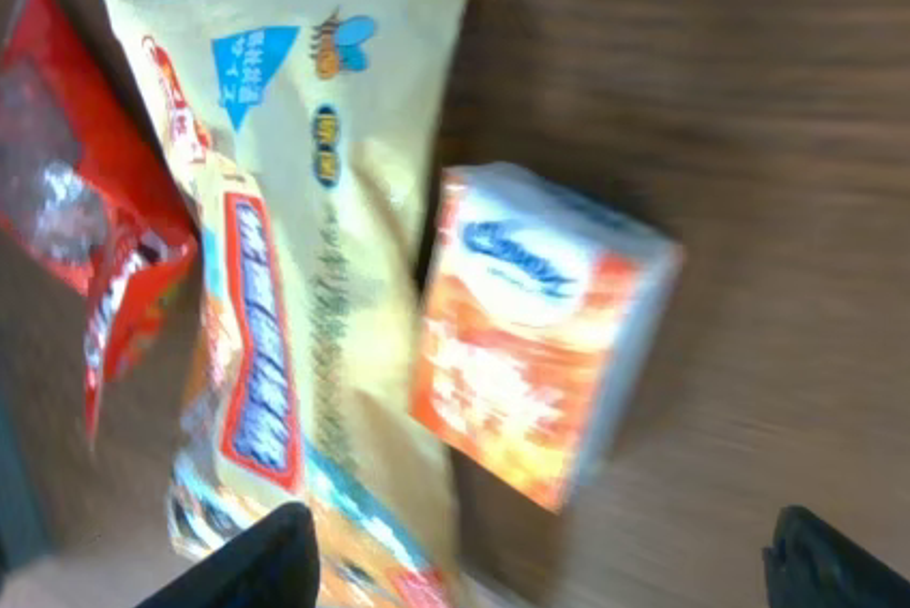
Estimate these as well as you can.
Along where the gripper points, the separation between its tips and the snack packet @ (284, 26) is 12 cm.
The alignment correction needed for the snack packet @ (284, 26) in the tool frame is 7 cm to the left and 6 cm up.
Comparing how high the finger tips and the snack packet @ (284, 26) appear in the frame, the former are lower.
